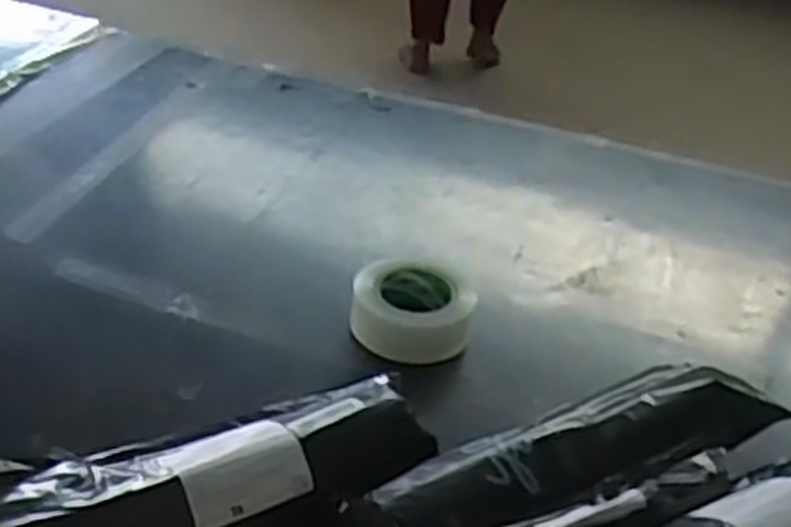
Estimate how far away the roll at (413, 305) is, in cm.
98.1
